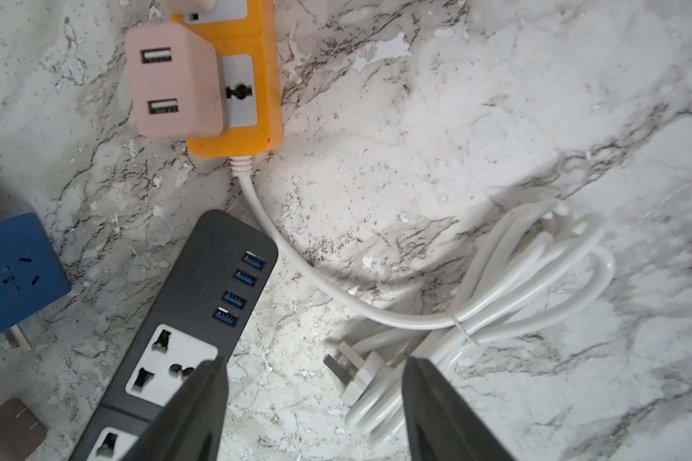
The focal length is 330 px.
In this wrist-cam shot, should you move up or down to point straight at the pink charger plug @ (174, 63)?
up
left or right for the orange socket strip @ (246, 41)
left
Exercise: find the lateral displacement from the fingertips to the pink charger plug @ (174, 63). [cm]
5.2 to the left
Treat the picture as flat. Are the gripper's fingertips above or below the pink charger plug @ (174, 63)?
below
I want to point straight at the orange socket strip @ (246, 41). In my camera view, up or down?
up
